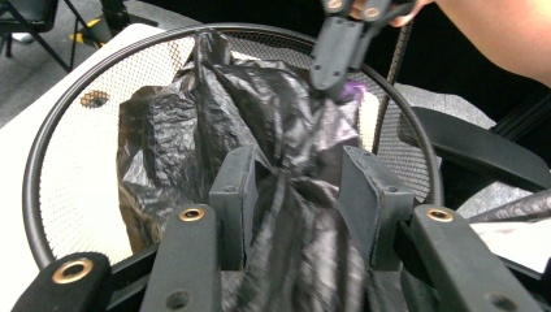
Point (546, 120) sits 1142 millimeters from the camera.
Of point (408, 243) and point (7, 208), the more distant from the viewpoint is point (7, 208).
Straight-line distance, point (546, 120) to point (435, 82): 439 millimeters.
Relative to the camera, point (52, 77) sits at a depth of 1399 millimeters.
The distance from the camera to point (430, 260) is 59 millimeters.
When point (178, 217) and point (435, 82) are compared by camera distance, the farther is point (435, 82).
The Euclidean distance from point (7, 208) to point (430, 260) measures 533 millimeters.
